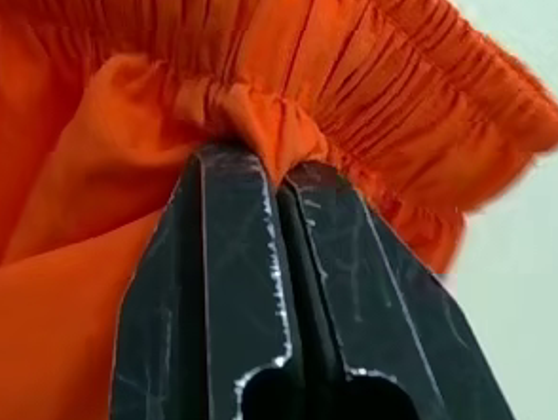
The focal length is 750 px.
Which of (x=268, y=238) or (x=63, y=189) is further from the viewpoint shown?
(x=63, y=189)

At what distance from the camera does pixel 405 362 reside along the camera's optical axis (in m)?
0.06

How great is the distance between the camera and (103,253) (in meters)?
0.10

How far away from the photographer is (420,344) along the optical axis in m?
0.07

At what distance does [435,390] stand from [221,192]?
2.9 centimetres

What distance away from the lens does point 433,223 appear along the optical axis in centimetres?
12.3

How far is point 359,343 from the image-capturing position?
65 mm

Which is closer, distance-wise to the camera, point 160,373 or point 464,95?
point 160,373

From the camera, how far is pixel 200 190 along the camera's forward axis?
8.1 centimetres

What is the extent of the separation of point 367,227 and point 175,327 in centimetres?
2.2

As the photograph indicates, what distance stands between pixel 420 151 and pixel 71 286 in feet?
0.18

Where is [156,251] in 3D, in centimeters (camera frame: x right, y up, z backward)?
(-1.2, -0.4, -7.4)

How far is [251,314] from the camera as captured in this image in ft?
0.21

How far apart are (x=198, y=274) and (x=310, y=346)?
0.48 inches

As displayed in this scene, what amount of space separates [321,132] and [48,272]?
0.134 ft

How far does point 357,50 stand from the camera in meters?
0.10

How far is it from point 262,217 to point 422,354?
0.02 metres

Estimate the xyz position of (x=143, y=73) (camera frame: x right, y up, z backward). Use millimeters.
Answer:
(-19, 19, -104)

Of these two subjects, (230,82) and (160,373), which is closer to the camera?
(160,373)

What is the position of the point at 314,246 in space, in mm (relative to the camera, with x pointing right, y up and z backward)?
(3, -3, -73)

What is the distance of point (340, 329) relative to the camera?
6.6cm
